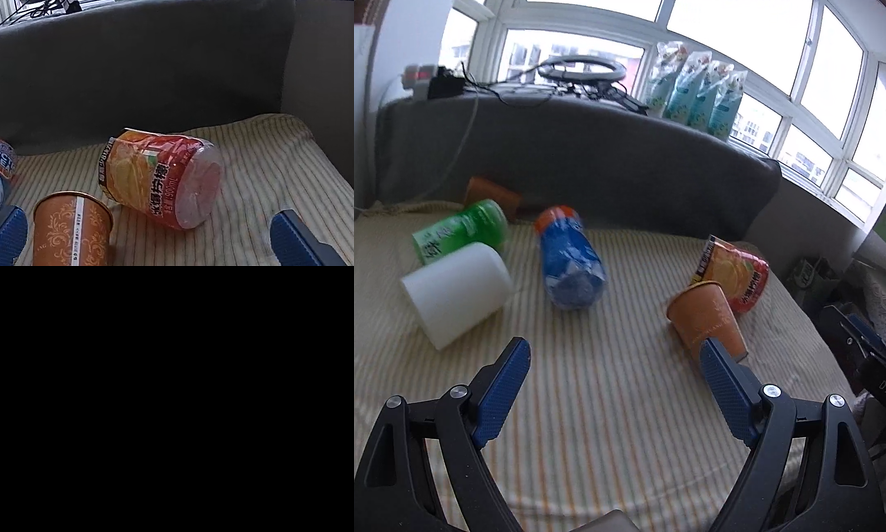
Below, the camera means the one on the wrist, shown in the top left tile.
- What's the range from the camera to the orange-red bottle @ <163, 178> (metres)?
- 0.229 metres
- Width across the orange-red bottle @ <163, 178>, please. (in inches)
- 2.9 inches
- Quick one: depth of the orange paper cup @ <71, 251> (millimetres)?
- 189 millimetres
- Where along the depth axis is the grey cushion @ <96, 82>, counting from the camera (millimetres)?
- 443 millimetres
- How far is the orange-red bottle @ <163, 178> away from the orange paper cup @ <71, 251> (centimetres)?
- 9.0 centimetres
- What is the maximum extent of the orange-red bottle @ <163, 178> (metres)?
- 0.115 metres
